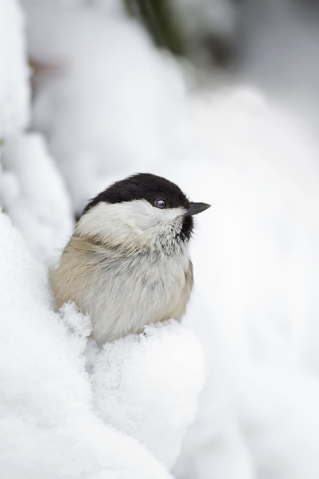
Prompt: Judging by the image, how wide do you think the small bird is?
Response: approximately 49mm

